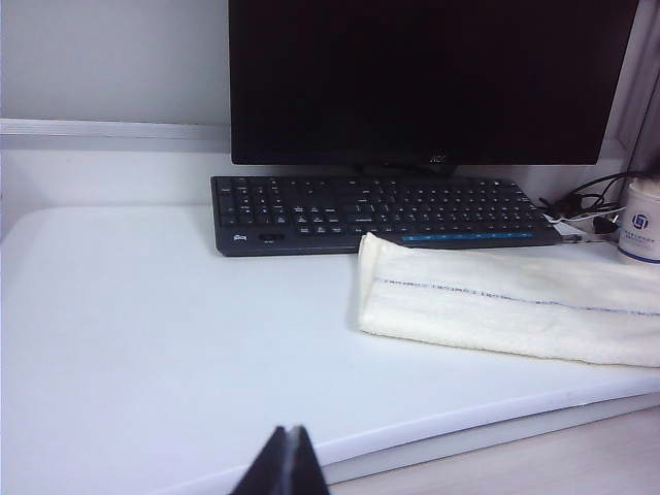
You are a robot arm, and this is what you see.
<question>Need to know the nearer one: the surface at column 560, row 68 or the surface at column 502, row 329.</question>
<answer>For the surface at column 560, row 68 versus the surface at column 502, row 329, closer to the camera is the surface at column 502, row 329.</answer>
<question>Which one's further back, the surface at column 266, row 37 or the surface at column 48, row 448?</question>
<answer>Between the surface at column 48, row 448 and the surface at column 266, row 37, the one that lies farther from the camera is the surface at column 266, row 37.</answer>
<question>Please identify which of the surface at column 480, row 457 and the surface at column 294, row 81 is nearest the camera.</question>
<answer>For the surface at column 480, row 457 versus the surface at column 294, row 81, closer to the camera is the surface at column 480, row 457.</answer>
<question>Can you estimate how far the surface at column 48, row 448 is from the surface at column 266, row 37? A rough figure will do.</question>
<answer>The real-world distance between the surface at column 266, row 37 and the surface at column 48, row 448 is approximately 427 millimeters.</answer>
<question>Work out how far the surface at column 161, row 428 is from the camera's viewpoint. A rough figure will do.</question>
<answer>The photo places the surface at column 161, row 428 at a depth of 273 millimeters.</answer>
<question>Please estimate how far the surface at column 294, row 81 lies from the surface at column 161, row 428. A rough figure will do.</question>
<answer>The vector from the surface at column 294, row 81 to the surface at column 161, row 428 has a length of 398 millimeters.</answer>
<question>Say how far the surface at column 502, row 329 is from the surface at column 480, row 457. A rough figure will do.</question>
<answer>Taking depth into account, the surface at column 502, row 329 and the surface at column 480, row 457 are 104 millimeters apart.</answer>
